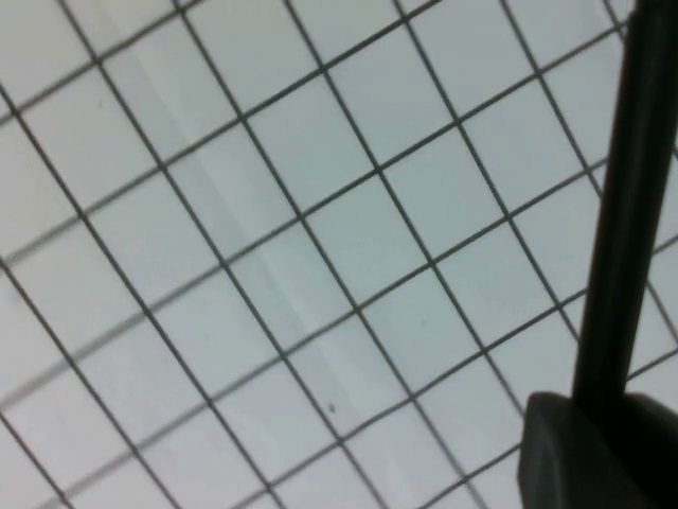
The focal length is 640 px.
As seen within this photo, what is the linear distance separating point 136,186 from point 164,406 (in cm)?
9.9

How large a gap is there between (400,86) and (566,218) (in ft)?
0.29

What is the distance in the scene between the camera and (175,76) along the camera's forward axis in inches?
10.05

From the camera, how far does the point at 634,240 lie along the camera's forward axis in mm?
90

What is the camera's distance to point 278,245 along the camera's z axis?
10.72 inches

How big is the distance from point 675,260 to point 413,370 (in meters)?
0.12

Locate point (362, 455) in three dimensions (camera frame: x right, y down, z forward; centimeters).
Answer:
(1.2, 8.6, 29.6)

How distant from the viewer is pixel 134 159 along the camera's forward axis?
263 millimetres

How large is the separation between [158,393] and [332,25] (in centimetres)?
17.3

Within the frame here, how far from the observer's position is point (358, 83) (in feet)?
0.84

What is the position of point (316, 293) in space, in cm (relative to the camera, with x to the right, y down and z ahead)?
(-0.9, 1.1, 27.7)

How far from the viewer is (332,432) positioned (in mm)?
293

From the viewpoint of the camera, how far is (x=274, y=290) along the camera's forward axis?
277 millimetres

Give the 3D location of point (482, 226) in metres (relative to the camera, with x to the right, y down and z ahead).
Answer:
(0.061, -0.018, 0.271)

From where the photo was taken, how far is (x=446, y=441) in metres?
0.29

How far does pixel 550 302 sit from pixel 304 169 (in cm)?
12.1

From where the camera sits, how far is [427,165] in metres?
0.27

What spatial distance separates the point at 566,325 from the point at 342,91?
140mm
